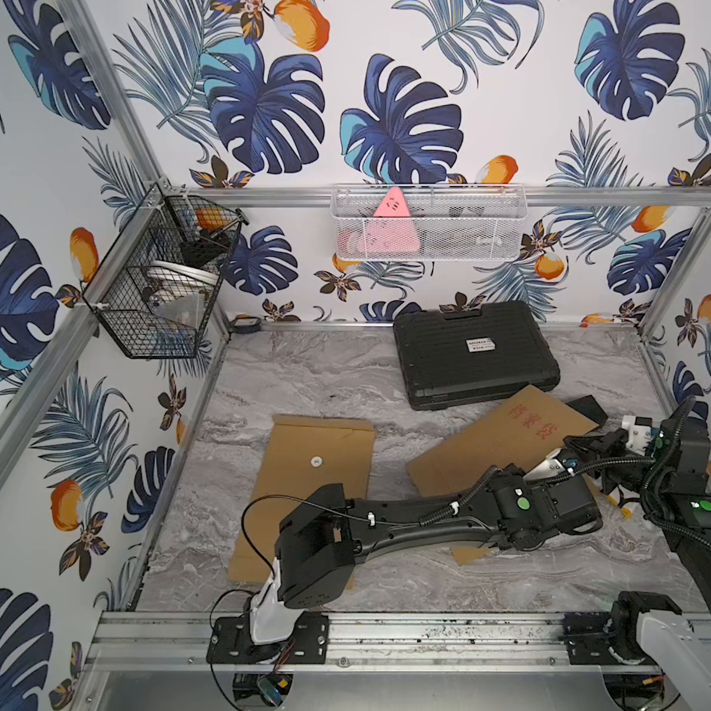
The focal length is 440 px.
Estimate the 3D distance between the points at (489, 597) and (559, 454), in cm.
31.3
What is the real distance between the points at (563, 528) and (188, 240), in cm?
97.2
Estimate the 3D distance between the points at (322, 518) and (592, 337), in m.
0.999
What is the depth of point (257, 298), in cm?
122.1
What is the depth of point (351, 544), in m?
0.445
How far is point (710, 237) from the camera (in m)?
1.006
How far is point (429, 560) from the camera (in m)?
0.850
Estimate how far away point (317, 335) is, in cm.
122.6
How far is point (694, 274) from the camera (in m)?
1.078
